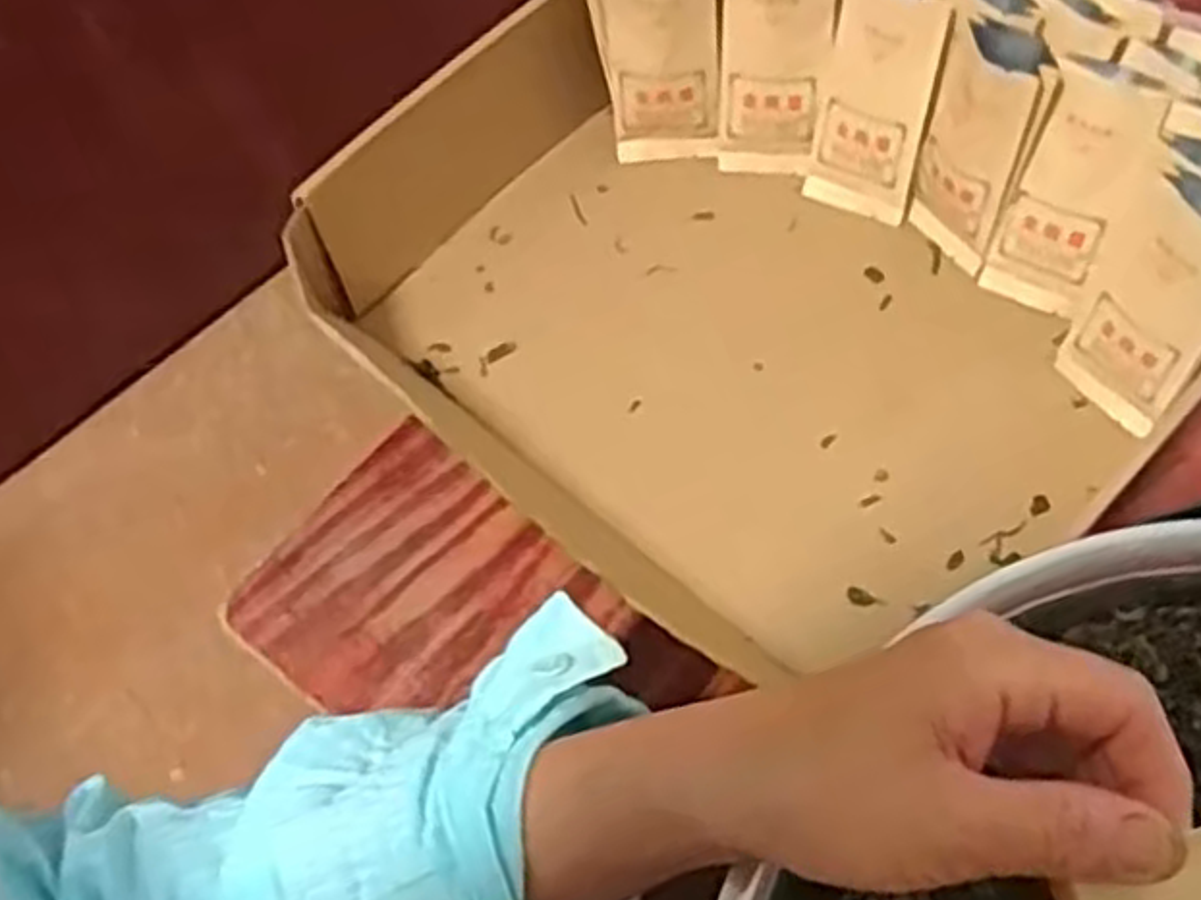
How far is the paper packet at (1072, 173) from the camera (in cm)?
51.7
